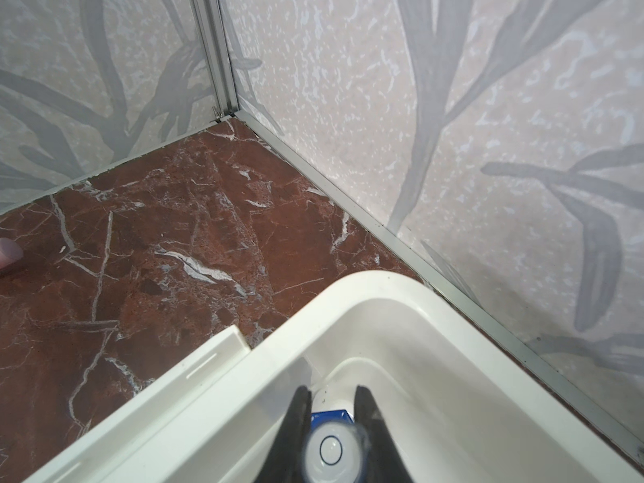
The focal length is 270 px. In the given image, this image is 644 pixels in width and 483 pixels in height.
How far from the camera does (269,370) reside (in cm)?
9.8

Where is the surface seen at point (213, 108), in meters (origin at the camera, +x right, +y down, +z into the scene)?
(-0.207, -0.240, 0.531)

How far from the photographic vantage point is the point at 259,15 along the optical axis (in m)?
0.366

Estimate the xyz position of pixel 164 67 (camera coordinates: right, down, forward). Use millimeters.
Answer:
(-249, -260, 442)

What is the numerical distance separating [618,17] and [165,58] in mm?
525

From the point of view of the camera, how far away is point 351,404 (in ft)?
0.578

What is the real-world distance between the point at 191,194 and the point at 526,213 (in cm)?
39.0

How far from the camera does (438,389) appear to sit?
0.128 m

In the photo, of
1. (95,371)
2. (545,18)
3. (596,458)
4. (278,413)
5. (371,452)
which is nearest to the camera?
(371,452)

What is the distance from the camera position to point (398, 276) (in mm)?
122

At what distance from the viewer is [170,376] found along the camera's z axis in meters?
0.115

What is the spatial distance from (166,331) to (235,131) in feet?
1.031

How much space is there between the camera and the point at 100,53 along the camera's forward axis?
1.264 ft

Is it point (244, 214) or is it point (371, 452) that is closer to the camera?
point (371, 452)

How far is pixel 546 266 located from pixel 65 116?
2.047ft

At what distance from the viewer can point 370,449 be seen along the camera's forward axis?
0.065m

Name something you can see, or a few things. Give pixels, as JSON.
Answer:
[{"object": "blue-based cylinder", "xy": [332, 449]}]

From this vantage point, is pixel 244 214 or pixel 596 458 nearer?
pixel 596 458
